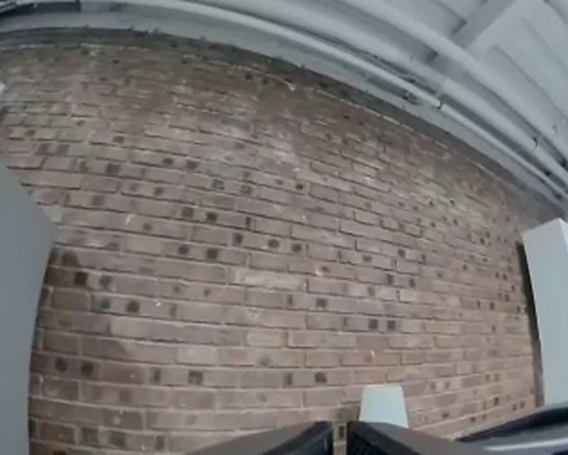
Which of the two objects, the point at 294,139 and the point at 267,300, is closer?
the point at 267,300

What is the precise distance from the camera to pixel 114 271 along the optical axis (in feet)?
2.311

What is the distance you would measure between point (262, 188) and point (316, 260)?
303 mm

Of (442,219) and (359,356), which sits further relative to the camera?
(442,219)

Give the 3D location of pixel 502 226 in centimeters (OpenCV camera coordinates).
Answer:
(126.6, -5.9, 130.2)

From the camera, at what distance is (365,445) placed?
0.077 metres

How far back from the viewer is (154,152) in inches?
34.92

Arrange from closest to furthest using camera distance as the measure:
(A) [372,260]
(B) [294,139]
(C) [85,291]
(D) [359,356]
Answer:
1. (C) [85,291]
2. (D) [359,356]
3. (A) [372,260]
4. (B) [294,139]

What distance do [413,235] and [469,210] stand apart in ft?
1.640

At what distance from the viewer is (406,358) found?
80.7cm

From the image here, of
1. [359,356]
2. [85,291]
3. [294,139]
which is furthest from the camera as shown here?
[294,139]

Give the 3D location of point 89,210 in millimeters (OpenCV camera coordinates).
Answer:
(-575, -70, 756)

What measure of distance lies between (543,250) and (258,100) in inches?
63.64

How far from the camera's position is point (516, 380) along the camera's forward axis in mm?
894

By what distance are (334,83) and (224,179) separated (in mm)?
806

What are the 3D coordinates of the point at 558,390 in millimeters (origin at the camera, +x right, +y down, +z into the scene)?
(1344, 754, 763)

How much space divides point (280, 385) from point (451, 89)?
1.530 metres

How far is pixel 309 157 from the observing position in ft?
3.439

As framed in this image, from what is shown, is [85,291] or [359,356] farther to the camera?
[359,356]

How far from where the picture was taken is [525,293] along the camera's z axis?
1153mm

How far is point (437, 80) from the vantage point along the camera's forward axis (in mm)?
1171

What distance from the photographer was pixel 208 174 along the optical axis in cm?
90.4

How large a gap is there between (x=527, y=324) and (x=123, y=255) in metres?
1.858
